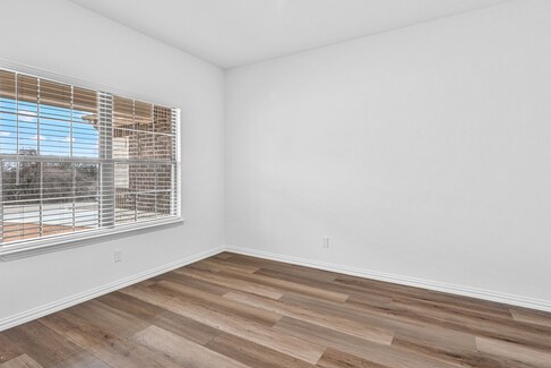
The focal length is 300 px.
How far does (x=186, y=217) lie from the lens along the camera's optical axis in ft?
12.3

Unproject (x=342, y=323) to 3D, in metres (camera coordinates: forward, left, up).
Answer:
(2.39, -0.51, -1.08)

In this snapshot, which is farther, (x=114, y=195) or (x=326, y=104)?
(x=326, y=104)

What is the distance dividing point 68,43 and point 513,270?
14.3ft

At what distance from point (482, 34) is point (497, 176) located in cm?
129

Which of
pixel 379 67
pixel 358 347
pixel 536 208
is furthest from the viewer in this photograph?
pixel 379 67

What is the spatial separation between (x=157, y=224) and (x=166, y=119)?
124 centimetres

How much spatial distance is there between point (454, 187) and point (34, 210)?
12.1ft

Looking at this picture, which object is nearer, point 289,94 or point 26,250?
point 26,250

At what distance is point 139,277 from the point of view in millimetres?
3148

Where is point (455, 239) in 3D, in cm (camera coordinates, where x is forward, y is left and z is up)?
(298, -171, -53)

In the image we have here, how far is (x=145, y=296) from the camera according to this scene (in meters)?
2.79

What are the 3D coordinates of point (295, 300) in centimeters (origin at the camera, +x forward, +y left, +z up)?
(279, -18, -106)

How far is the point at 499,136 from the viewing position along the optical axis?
2769 mm

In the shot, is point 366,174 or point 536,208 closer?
point 536,208

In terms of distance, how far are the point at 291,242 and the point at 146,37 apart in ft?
9.52

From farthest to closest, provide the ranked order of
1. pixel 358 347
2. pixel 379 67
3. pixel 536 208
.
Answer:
pixel 379 67, pixel 536 208, pixel 358 347

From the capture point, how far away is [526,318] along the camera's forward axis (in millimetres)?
2528

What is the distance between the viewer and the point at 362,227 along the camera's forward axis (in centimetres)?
342

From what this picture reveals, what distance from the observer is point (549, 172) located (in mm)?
2618

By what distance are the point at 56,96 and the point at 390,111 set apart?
3154 mm

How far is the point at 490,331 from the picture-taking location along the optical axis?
2320 mm

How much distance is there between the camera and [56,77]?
2.41m
